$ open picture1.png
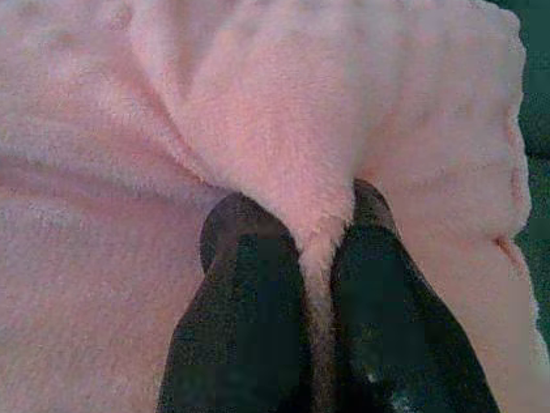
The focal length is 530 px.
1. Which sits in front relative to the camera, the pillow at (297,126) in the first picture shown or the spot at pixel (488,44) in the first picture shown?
the pillow at (297,126) in the first picture shown
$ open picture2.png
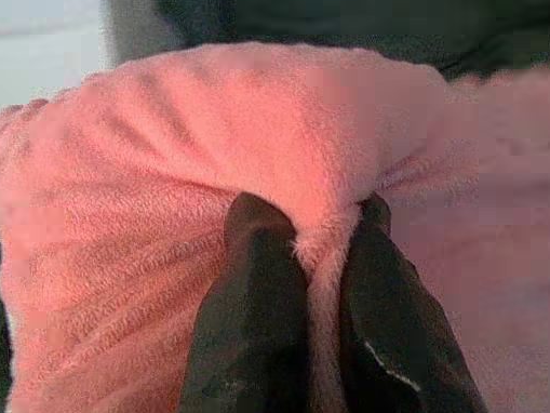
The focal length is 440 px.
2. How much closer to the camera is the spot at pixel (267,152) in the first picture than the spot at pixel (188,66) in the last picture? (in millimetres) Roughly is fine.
35 millimeters
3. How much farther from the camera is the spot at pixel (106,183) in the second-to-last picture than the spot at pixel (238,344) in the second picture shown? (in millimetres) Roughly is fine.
42 millimeters
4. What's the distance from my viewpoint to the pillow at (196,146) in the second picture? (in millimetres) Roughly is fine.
about 104 millimeters
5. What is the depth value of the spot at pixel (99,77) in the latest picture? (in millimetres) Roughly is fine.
about 139 millimeters
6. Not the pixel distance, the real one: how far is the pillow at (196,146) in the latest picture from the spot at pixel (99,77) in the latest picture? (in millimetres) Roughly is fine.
about 58 millimeters
